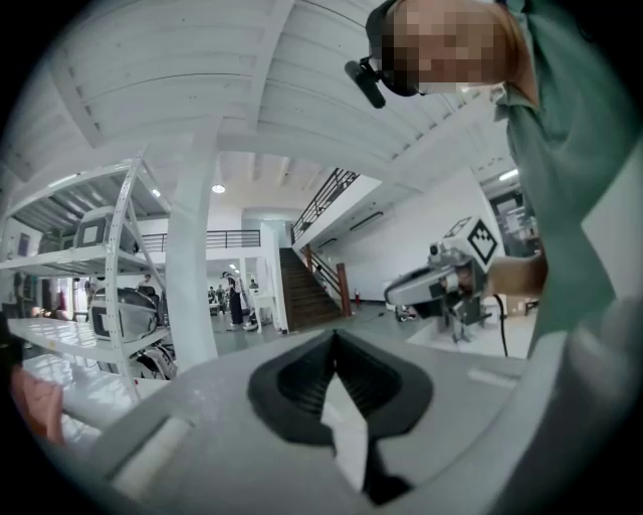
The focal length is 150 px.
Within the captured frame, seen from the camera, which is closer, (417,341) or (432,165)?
(417,341)

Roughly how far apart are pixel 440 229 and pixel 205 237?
348.3 cm

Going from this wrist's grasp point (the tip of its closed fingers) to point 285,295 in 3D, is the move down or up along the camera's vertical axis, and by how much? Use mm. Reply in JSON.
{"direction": "down", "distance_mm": 723}

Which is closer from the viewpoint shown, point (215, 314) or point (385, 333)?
point (385, 333)

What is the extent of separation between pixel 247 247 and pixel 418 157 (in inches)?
237.67

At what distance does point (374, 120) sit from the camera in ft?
4.492

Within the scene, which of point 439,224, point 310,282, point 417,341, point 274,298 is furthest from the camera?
point 310,282

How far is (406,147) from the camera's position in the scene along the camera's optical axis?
1.779 m

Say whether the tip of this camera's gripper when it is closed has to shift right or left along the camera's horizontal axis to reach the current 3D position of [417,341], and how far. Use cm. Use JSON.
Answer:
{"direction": "right", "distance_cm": 120.5}

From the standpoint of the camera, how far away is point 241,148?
1.255 meters

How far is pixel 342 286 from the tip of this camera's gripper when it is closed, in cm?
346.0

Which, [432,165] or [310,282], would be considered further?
[310,282]

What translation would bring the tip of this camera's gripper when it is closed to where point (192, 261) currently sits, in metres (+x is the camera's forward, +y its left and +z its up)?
(0.680, 0.881, 0.025)

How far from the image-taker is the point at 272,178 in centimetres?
600.7

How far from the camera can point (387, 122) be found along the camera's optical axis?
139.1cm

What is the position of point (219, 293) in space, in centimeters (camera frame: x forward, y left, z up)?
(504.5, 415.9, -140.9)

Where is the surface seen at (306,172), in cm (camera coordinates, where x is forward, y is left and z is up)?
(589.7, 87.1, 355.8)

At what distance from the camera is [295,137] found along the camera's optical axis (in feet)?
4.478

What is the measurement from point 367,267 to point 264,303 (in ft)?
9.533

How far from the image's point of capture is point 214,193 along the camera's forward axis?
205.54 inches

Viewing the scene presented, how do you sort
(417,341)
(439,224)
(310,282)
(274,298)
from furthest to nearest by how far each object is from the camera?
(310,282) → (274,298) → (439,224) → (417,341)

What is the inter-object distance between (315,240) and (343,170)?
8.642 feet

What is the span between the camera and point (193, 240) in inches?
31.99

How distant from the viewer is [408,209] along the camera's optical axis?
3098 mm

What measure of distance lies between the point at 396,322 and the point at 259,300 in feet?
9.055

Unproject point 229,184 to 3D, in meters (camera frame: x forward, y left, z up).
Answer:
(5.521, 4.222, 3.113)

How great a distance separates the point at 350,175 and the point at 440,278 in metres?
3.804
